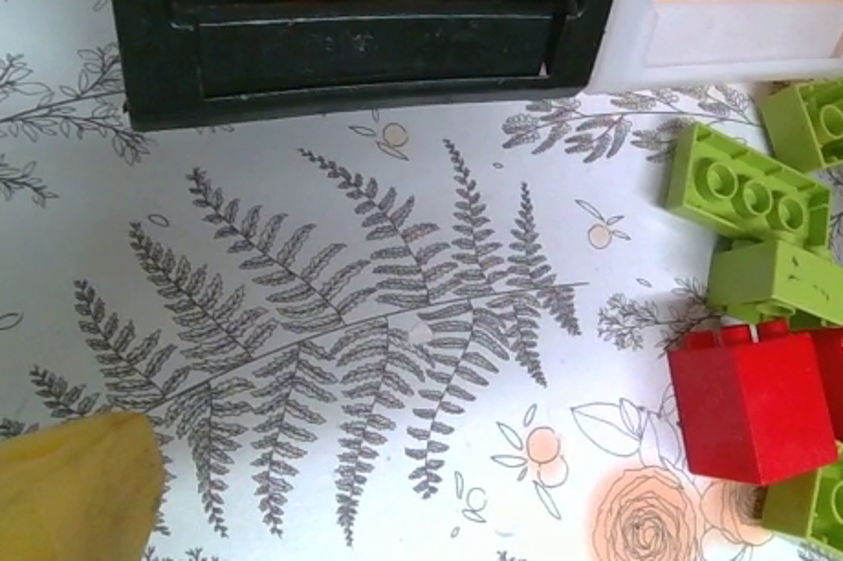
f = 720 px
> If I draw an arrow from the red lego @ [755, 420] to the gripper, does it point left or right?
left
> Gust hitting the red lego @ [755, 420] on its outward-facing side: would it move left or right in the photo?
left
